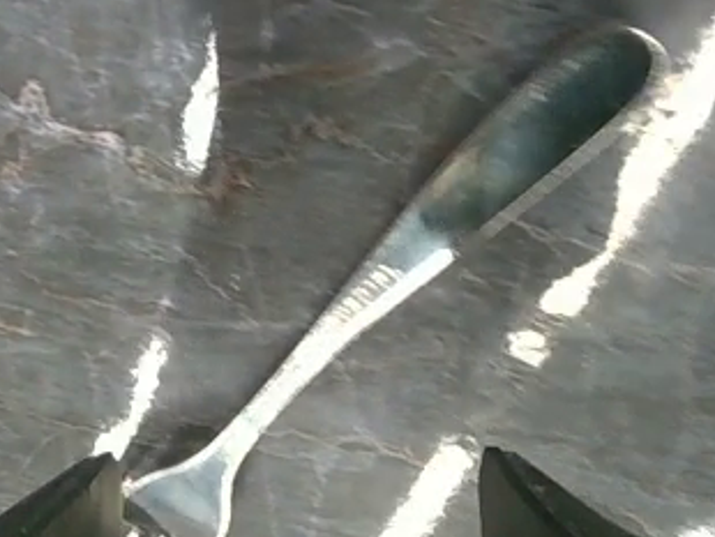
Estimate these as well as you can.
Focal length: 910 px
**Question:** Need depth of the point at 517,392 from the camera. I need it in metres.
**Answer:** The camera is 0.167 m from the point at 517,392.

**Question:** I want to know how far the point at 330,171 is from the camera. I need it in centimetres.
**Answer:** Looks like 14.7 cm.

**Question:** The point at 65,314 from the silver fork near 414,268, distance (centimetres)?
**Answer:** The distance is about 6.6 cm.

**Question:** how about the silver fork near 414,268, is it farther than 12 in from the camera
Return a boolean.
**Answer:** false

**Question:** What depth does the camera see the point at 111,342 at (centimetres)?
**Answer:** 17.1 cm.

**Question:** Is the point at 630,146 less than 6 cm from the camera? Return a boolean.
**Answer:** false

